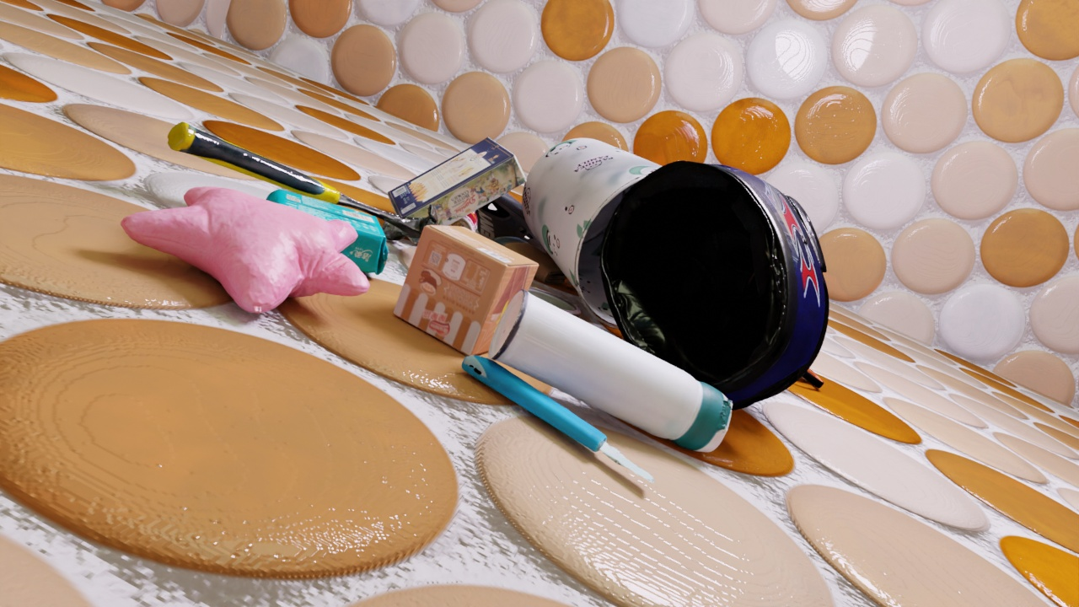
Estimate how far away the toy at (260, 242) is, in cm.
64.4
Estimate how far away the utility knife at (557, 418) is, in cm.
62.6
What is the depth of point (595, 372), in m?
0.652
